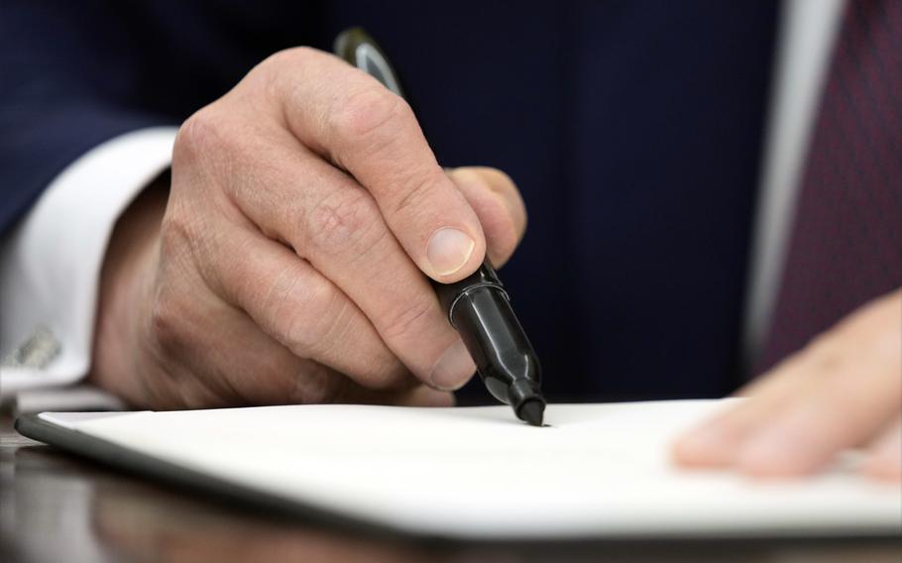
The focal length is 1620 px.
1. In this image, is the black marker narrower than 30 millimeters? Yes or no?
yes
2. Guess how far the black marker is from the lens.
The black marker has a depth from the camera of 402 millimeters.
